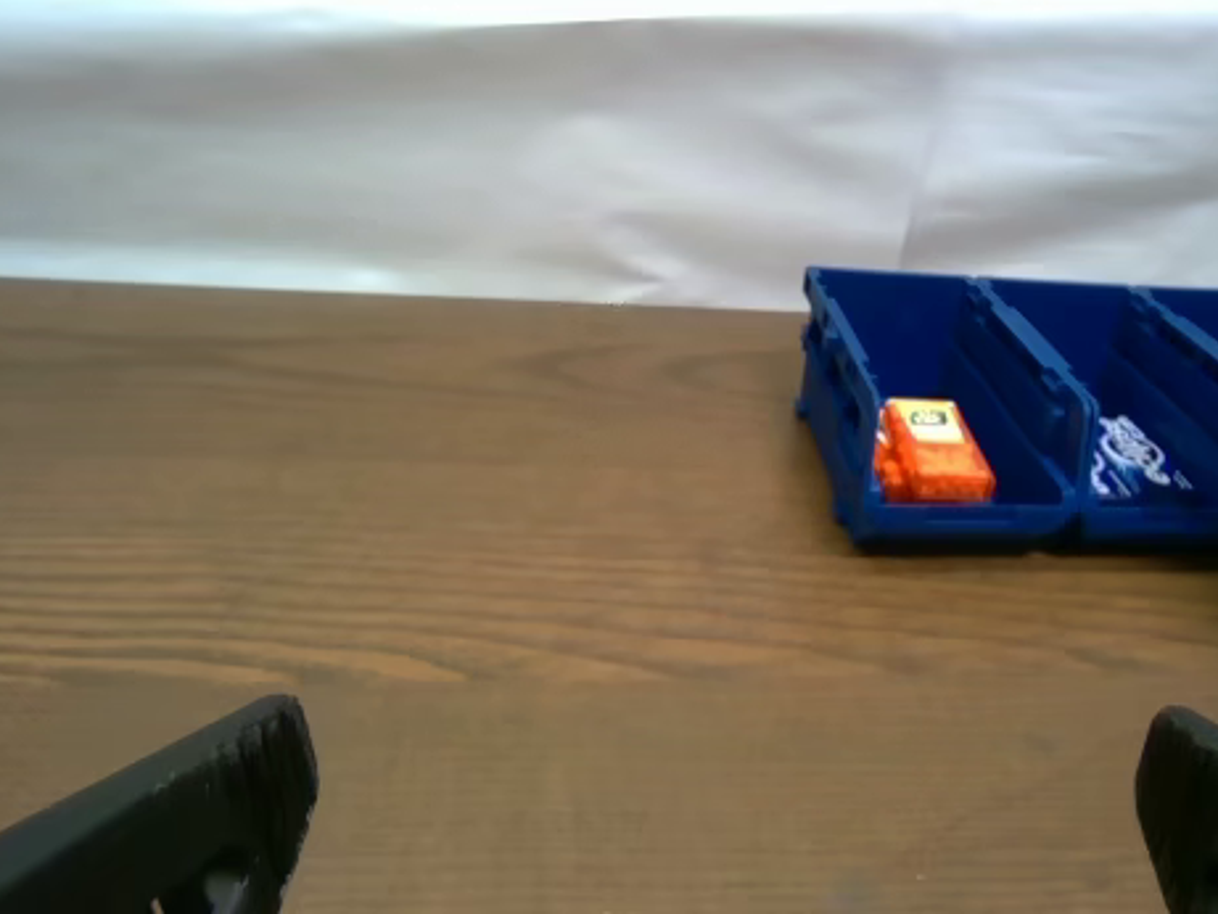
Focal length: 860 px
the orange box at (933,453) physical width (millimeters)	42
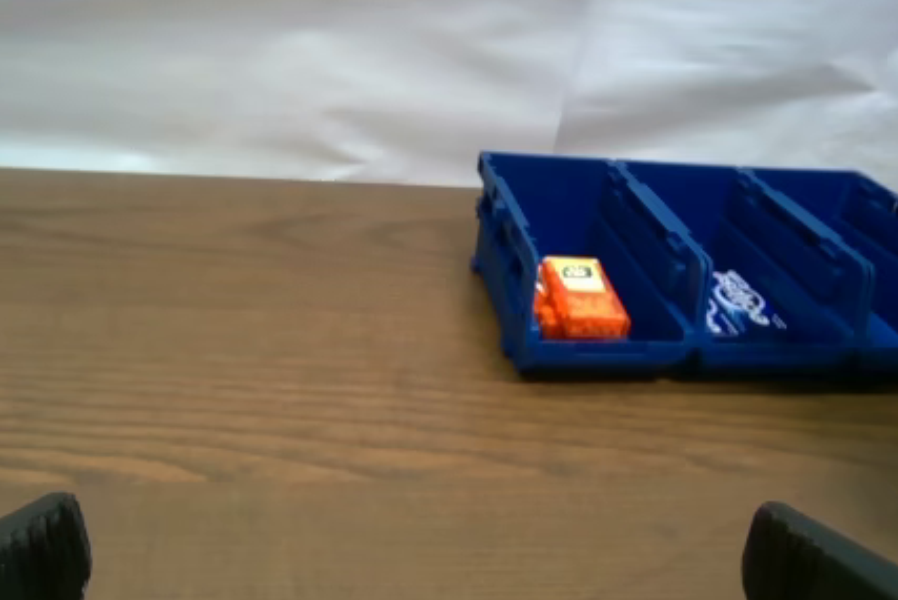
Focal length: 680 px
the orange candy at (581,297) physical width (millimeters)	41
